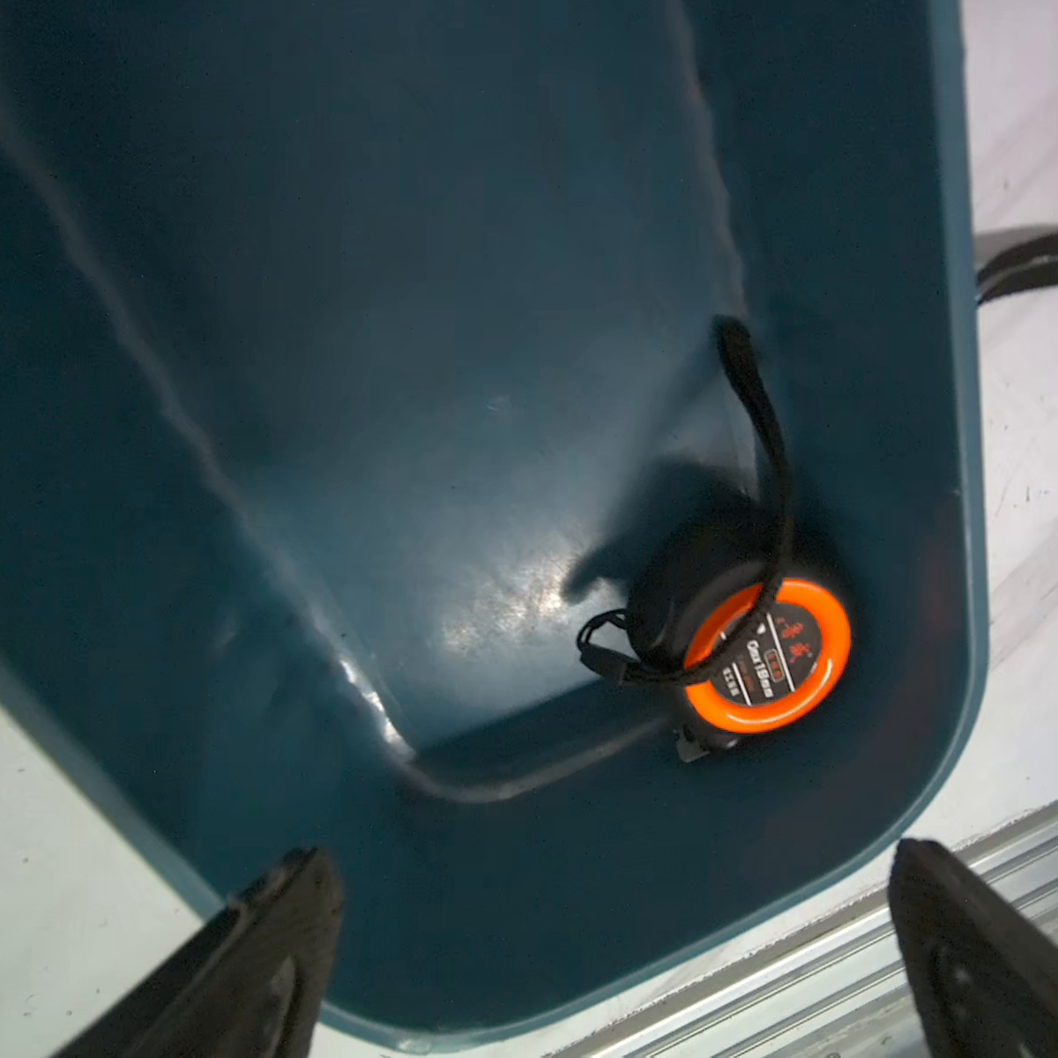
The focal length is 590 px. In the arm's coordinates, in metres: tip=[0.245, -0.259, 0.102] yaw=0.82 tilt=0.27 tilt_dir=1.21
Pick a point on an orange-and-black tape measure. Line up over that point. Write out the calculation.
Orange-and-black tape measure: at (763, 654)
Going straight down, the gripper lands at: (516, 611)
Offset right in the picture: about 0.059 m
Offset up in the picture: about -0.001 m
Picture right, in the arm's axes = (cos(yaw), sin(yaw)) = (cos(0.82), sin(0.82)) = (0.682, 0.731)
Picture up, in the arm's axes = (-sin(yaw), cos(yaw)) = (-0.731, 0.682)
Move = offset right * picture right + offset up * picture up = 0.059 * (0.682, 0.731) + (-0.001) * (-0.731, 0.682) = (0.041, 0.042) m
New position = tip + move = (0.245, -0.259) + (0.041, 0.042) = (0.286, -0.217) m
Distance to move = sqrt(0.041^2 + 0.042^2) = 0.059 m
Lined up before the move (within 0.02 m)? 0.059 >= 0.02, so no
